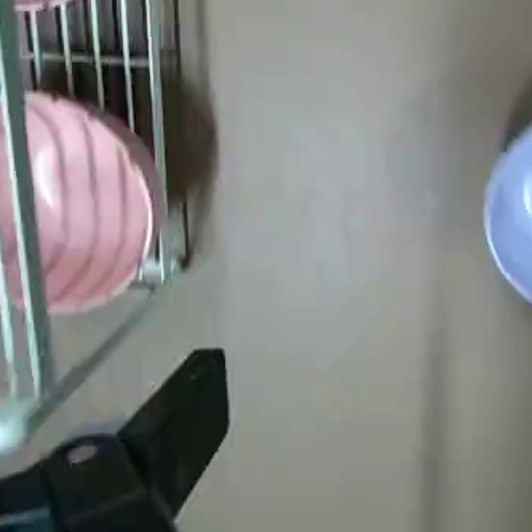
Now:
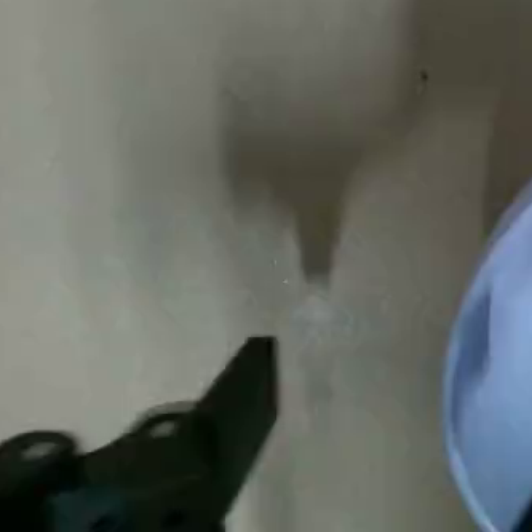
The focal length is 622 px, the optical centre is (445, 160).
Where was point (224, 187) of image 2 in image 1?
[397, 150]
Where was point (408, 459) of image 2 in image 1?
[466, 281]
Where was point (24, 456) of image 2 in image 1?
on the gripper
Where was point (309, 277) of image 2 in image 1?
[429, 190]
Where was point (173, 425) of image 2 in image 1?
on the gripper
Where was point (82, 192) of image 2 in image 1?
[338, 150]
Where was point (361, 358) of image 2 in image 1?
[448, 229]
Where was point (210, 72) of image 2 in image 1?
[396, 102]
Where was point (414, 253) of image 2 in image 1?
[474, 181]
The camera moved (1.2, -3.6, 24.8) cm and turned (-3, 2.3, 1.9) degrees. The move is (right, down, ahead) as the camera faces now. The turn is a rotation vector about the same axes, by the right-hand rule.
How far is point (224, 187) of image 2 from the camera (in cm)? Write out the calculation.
Same point in image 1: (397, 150)
Lens distortion: small
Corrected for the turn = (397, 150) rotated by (3, -2.3, -1.9) degrees = (371, 119)
Shift in x = 371 - 224 = 147 px
Pixels from centre = 371 - 445 = -74 px
Depth = (focal length · move right - pixels from centre · move ahead) / shift = (622 · 1.2 - (-74) · 24.8) / 147 = (746.4 - (-1835.2)) / 147 = 2581.6 / 147 = 17.6 cm
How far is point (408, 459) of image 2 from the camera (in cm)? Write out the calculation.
Same point in image 1: (466, 281)
Lens distortion: small
Corrected for the turn = (466, 281) rotated by (3, -2.3, -1.9) degrees = (444, 247)
Shift in y = 247 - 459 = -212 px
Pixels from centre = 247 - 160 = 87 px
Depth = (focal length · move down - pixels from centre · move ahead) / shift = (622 · (-3.6) - 87 · 24.8) / (-212) = (-2239.2 - 2157.6) / (-212) = -4396.8 / (-212) = 20.7 cm
